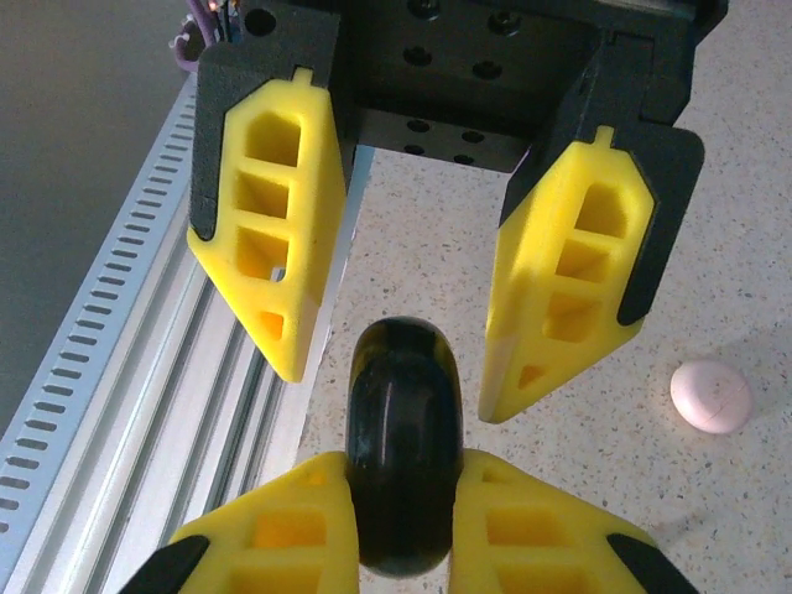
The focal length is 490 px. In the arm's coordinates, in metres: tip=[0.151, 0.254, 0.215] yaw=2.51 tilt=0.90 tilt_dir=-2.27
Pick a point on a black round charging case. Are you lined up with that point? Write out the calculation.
Black round charging case: at (399, 458)
Spot straight below the gripper: (405, 481)
Offset right in the image ≈ -0.003 m
Offset up in the image ≈ 0.002 m
Image right, in the arm's axes = (cos(yaw), sin(yaw)) = (cos(2.51), sin(2.51)) = (-0.807, 0.590)
Image up, in the arm's axes = (-sin(yaw), cos(yaw)) = (-0.590, -0.807)
Move = offset right * image right + offset up * image up = -0.003 * (-0.807, 0.590) + 0.002 * (-0.590, -0.807) = (0.001, -0.003) m
Target = tip + move = (0.151, 0.254) + (0.001, -0.003) = (0.152, 0.251) m
Distance to move = sqrt(0.001^2 + (-0.003)^2) = 0.003 m
Lined up (within 0.02 m)? 0.003 < 0.02, so yes
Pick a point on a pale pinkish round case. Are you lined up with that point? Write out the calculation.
Pale pinkish round case: at (710, 396)
Spot straight below the gripper: (405, 481)
Offset right in the image ≈ 0.208 m
Offset up in the image ≈ 0.064 m
Image right, in the arm's axes = (cos(yaw), sin(yaw)) = (cos(2.51), sin(2.51)) = (-0.807, 0.590)
Image up, in the arm's axes = (-sin(yaw), cos(yaw)) = (-0.590, -0.807)
Move = offset right * image right + offset up * image up = 0.208 * (-0.807, 0.590) + 0.064 * (-0.590, -0.807) = (-0.206, 0.071) m
Target = tip + move = (0.151, 0.254) + (-0.206, 0.071) = (-0.055, 0.325) m
Distance to move = sqrt((-0.206)^2 + 0.071^2) = 0.218 m
Lined up (within 0.02 m)? 0.218 >= 0.02, so no
